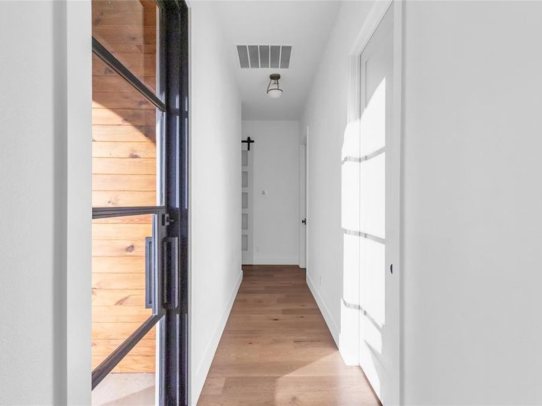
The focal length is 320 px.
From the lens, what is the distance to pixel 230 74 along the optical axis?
10.8ft

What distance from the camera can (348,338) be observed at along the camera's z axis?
219 cm

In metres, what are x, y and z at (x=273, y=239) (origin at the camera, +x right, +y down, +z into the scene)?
(0.04, 0.65, 5.61)

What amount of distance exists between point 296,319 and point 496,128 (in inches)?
102

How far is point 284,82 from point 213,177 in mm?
2043

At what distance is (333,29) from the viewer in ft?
8.76

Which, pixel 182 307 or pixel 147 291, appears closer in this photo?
pixel 147 291

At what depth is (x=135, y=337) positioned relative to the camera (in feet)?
3.94

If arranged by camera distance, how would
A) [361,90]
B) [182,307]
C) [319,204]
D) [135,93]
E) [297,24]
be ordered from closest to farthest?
[135,93] → [182,307] → [361,90] → [297,24] → [319,204]

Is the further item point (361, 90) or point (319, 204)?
point (319, 204)

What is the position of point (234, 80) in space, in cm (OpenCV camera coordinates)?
(-42, -143, 370)

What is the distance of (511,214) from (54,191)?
0.97 m

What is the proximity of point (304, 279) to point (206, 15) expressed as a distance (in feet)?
11.5

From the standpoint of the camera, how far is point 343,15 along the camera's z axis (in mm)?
2337

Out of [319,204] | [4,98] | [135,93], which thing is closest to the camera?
[4,98]

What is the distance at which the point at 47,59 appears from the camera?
1.95 feet

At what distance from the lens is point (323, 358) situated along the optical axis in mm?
2254

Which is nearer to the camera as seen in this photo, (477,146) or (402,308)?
(477,146)

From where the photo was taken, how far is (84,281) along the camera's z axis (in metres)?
0.69

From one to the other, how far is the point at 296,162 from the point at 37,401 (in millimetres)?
5244

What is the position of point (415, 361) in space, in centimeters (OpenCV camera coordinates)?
(53, 58, 116)

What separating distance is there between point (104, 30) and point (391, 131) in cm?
126

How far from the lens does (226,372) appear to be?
2.08 m
